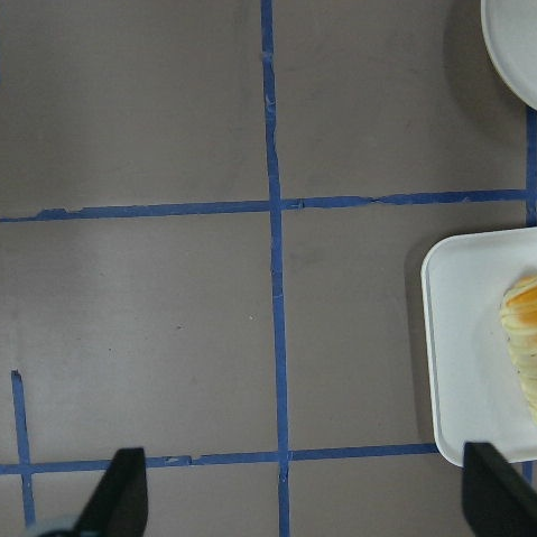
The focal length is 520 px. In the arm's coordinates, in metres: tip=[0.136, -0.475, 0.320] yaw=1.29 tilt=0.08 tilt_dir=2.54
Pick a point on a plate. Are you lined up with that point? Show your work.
Plate: at (470, 270)
Going straight down, the gripper lands at: (268, 317)
Gap right in the picture: about 0.189 m
Gap up in the picture: about 0.039 m
Picture right, in the arm's axes = (cos(yaw), sin(yaw)) = (cos(1.29), sin(1.29)) = (0.277, 0.961)
Picture up, in the arm's axes = (-sin(yaw), cos(yaw)) = (-0.961, 0.277)
Move = gap right * picture right + gap up * picture up = 0.189 * (0.277, 0.961) + 0.039 * (-0.961, 0.277) = (0.015, 0.192) m
Goal = tip + move = (0.136, -0.475) + (0.015, 0.192) = (0.151, -0.283) m
Length of the move = sqrt(0.015^2 + 0.192^2) = 0.193 m
Lined up (within 0.02 m)? 0.193 >= 0.02, so no
